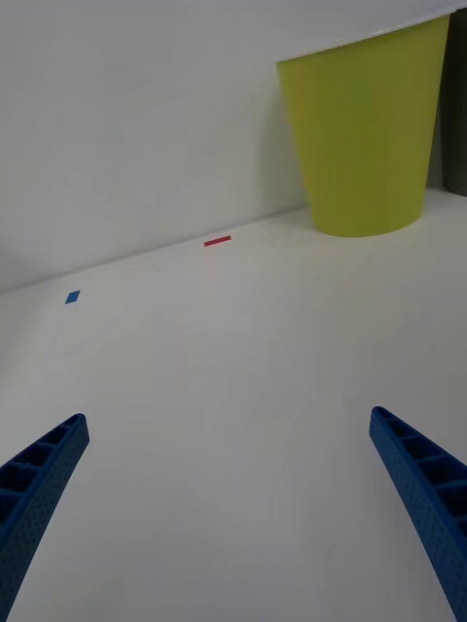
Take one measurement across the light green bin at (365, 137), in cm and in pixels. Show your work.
Real size ≈ 23.0 cm
Edge pixels: (362, 40), (406, 225)
Size in pixels = √((406 - 362)² + (225 - 40)²) = 190 px
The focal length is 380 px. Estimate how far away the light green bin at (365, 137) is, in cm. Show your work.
Depth = focal length × real size / size in pixels = 380 × 23.0 / 190 = 46.0 cm
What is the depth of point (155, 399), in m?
0.34
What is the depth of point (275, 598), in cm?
18.1
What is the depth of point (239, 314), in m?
0.43
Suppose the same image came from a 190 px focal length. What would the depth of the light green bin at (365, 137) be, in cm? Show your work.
Depth = focal length × real size / size in pixels = 190 × 23.0 / 190 = 23.0 cm
